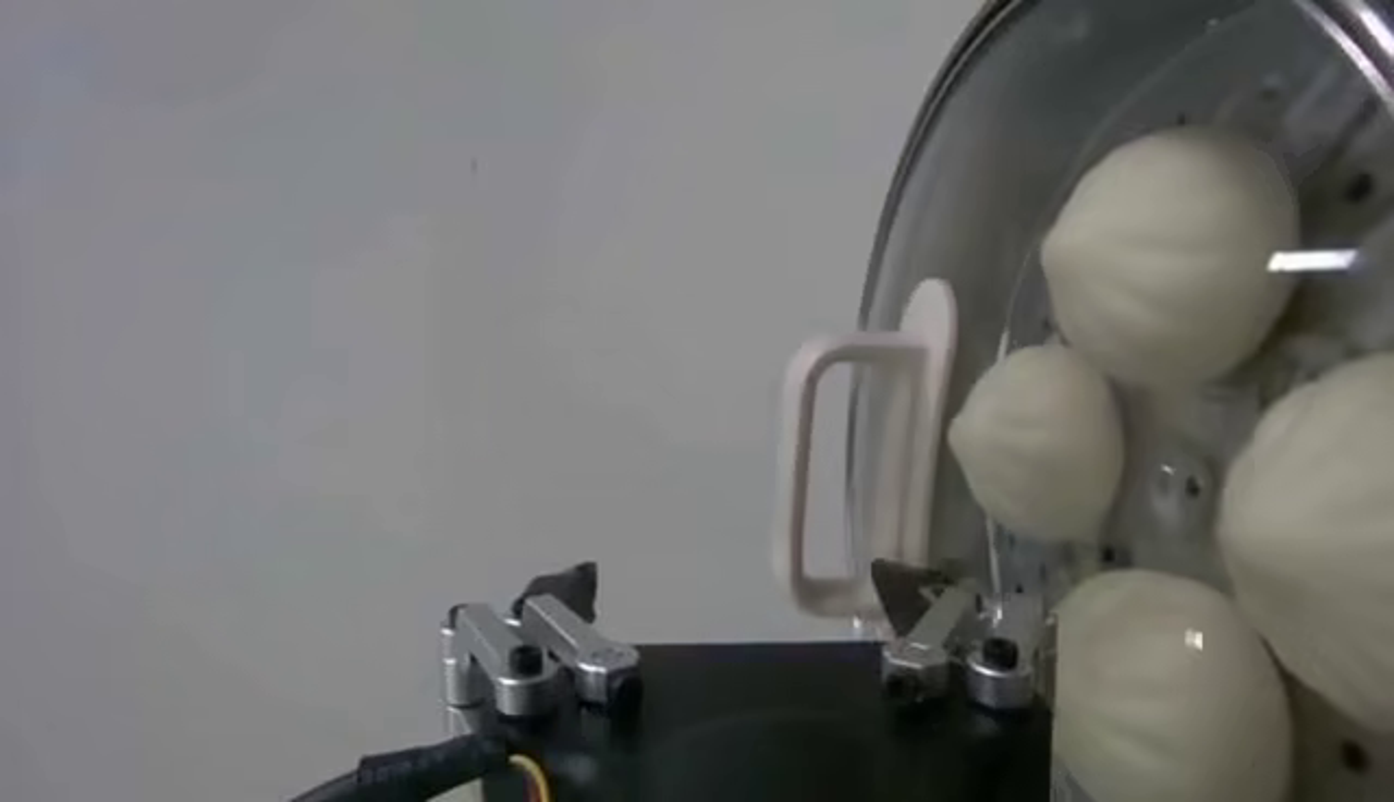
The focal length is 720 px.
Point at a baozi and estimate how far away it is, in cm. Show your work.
Pixel: (1179, 216)
Edge pixels: (1075, 191), (1273, 318)
Size in pixels = sqrt((1273 - 1075)**2 + (318 - 191)**2) = 235 px
True size ~ 6.6 cm
Depth = focal length * true size / size in pixels = 720 * 6.6 / 235 = 20.2 cm
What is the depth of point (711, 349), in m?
0.525
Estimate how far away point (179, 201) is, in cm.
50.2
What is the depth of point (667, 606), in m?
0.556
